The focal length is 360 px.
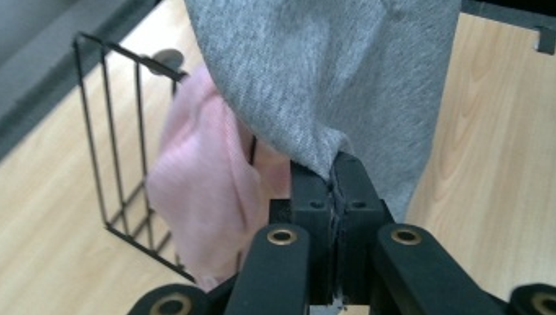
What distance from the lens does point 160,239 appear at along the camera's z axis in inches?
14.03

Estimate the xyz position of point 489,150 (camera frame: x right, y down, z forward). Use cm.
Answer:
(22.9, -0.7, 37.5)

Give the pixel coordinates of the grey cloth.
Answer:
(323,54)

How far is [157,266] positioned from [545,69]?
0.50 meters

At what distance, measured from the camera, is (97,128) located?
434 mm

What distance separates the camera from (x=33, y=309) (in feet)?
1.09

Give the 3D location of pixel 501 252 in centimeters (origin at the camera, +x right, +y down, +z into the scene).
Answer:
(20.9, 8.8, 32.3)

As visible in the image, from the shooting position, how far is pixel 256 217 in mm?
213

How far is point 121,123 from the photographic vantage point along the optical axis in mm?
435

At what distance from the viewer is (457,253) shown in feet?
1.06

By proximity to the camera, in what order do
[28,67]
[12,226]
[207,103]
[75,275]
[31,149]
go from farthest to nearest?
[28,67] > [31,149] > [12,226] > [75,275] > [207,103]

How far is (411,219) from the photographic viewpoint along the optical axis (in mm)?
340

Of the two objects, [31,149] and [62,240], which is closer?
[62,240]

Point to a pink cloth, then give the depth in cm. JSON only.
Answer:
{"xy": [201, 185], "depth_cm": 20.4}

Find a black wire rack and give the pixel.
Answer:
(114, 142)

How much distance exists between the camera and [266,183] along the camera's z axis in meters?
0.20

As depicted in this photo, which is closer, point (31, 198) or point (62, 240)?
point (62, 240)

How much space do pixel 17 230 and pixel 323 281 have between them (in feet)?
1.35

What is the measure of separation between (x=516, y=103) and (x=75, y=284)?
51.0 cm

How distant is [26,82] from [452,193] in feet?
4.88
